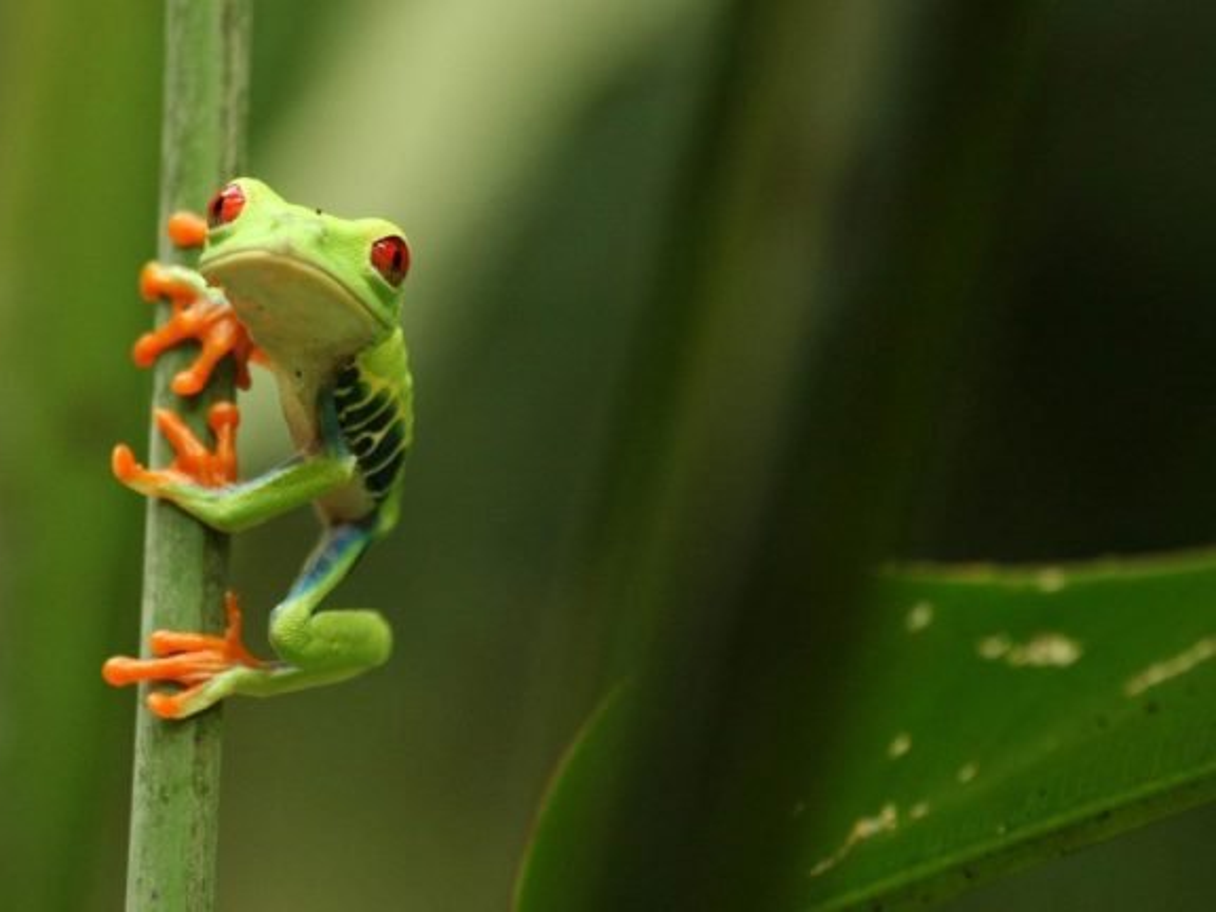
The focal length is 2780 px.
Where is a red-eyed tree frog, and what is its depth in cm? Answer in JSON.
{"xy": [326, 406], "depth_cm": 28.0}
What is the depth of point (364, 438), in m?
0.282
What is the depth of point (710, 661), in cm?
14.4
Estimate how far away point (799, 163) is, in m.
0.143
